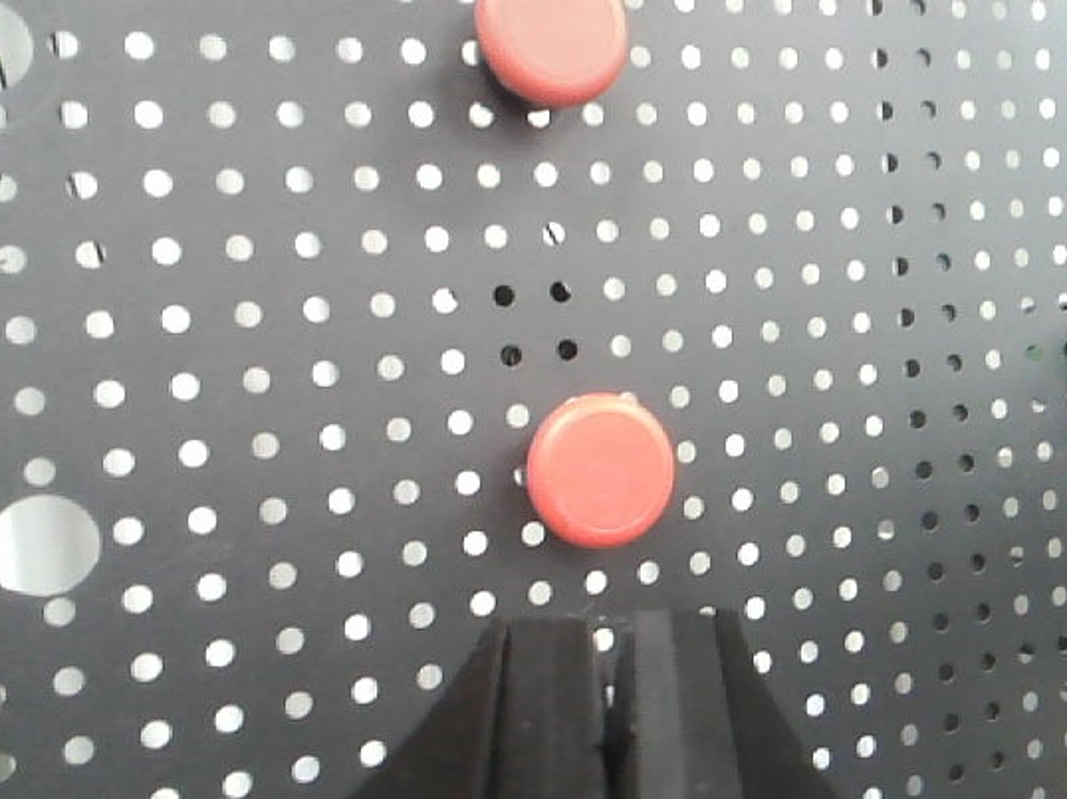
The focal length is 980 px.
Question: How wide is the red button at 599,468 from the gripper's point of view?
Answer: 4 cm.

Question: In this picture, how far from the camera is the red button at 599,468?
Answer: 24 cm.

